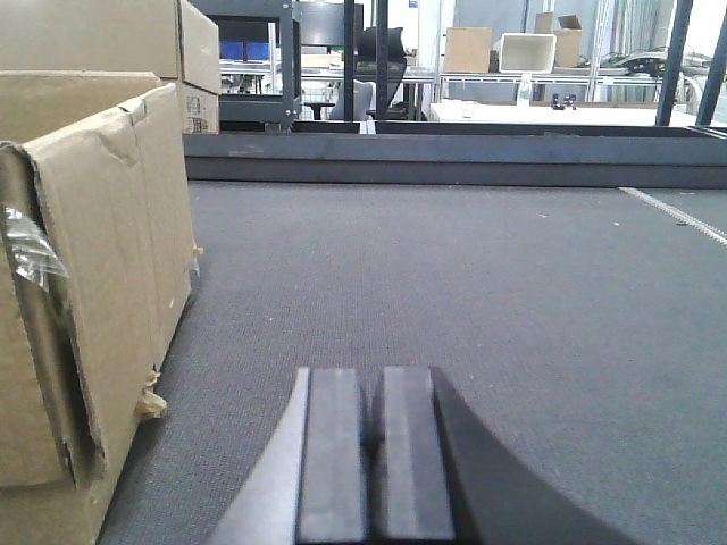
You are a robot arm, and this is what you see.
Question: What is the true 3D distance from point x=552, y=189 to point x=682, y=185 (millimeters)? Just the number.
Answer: 234

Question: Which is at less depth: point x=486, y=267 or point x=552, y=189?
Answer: point x=486, y=267

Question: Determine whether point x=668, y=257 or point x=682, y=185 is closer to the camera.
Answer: point x=668, y=257

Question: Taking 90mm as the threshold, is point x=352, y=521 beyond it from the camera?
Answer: no

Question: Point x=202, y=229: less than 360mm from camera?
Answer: no

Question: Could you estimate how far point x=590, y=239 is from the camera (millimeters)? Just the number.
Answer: 710

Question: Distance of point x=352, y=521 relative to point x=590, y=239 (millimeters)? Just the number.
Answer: 700

